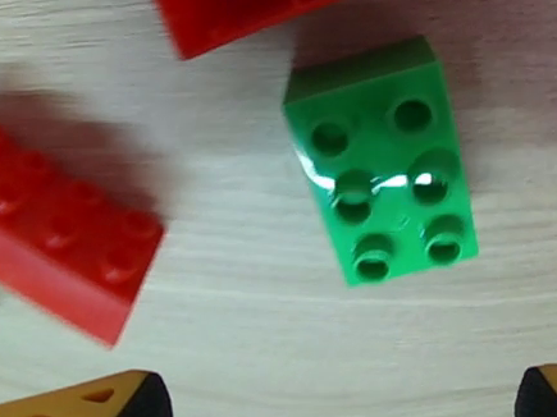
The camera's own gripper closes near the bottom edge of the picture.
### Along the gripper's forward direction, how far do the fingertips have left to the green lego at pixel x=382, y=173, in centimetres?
3.2cm

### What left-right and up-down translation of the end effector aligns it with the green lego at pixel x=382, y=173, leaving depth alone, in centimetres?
0.7cm to the right, 3.0cm up

